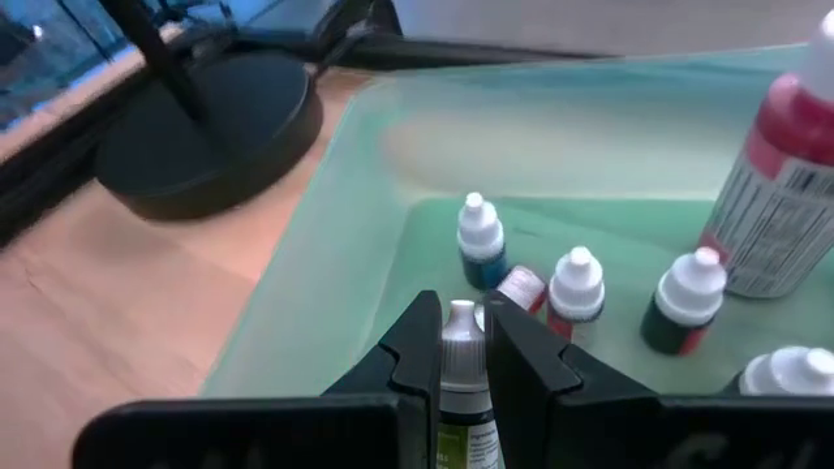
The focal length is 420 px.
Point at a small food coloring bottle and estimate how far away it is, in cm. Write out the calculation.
Position in the image: (482, 246)
Edges: (459, 244), (503, 238)
Apparent span = √((503 − 459)² + (244 − 238)²) = 44 px
True span ≈ 1.7 cm
Depth = focal length × true span / apparent span = 420 × 1.7 / 44 = 16.2 cm
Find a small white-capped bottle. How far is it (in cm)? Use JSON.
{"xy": [687, 298], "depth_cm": 12.9}
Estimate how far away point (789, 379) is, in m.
0.106
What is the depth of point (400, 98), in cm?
20.2
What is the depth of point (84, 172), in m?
0.310
